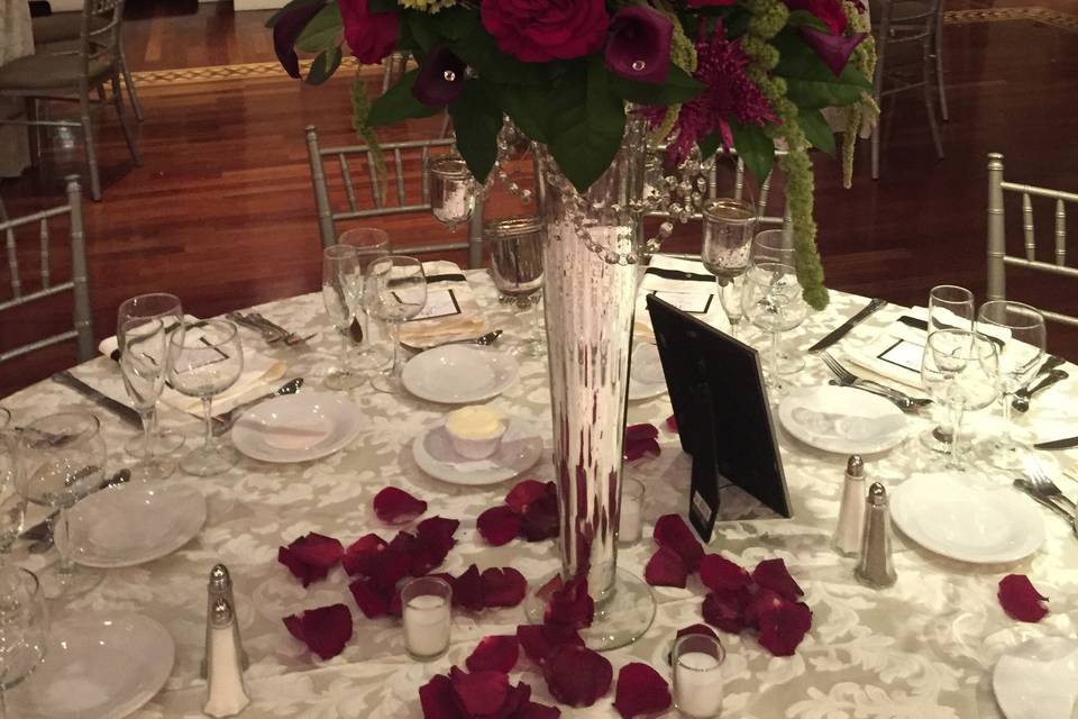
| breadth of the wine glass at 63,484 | 9 cm |
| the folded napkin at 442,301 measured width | 12 cm |
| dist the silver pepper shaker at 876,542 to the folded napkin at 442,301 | 88 cm |
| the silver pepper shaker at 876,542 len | 11 cm |
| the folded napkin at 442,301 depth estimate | 259 cm |
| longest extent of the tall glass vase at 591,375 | 51 cm |
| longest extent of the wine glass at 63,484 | 20 cm |
